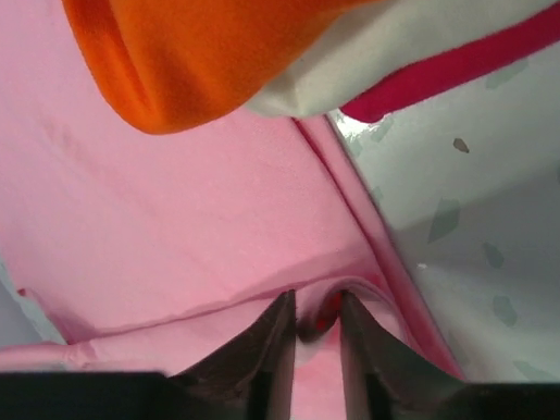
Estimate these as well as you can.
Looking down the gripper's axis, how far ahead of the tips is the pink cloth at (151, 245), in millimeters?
around 95 millimeters
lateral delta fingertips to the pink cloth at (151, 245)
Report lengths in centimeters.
left 10.8 centimeters
